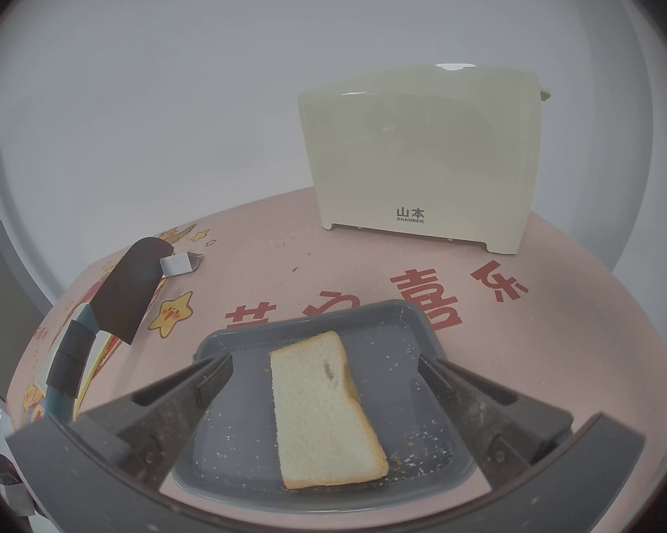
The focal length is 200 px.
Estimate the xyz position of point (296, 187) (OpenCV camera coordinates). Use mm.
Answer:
(-78, -170, 412)

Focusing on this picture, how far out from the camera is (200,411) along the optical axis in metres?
0.06

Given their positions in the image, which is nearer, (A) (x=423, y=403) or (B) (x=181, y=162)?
(A) (x=423, y=403)

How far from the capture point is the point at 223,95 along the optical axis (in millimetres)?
299

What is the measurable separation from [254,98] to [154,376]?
49.1 cm

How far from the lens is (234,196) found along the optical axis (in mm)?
411

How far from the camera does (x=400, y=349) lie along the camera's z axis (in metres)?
0.16

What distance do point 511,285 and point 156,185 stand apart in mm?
695

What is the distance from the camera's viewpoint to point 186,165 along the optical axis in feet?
1.19

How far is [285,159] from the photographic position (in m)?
0.38

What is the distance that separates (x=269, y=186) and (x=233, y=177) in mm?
85

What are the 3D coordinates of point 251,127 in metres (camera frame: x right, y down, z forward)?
(-0.167, -0.286, 0.341)

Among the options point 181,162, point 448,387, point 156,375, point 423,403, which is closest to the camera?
point 448,387

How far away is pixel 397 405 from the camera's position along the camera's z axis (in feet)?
0.41

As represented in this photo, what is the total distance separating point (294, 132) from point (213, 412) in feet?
1.50

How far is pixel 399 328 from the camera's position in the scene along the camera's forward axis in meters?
0.18

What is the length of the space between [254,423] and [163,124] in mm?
582

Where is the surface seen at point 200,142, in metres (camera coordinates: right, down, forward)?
(-0.289, -0.271, 0.342)

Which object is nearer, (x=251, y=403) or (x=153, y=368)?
(x=251, y=403)

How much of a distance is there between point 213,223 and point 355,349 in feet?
1.43

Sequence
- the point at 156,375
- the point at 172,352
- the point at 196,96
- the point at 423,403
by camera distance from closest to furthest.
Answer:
1. the point at 423,403
2. the point at 156,375
3. the point at 172,352
4. the point at 196,96

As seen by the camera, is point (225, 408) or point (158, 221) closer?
point (225, 408)

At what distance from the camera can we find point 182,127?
318 mm
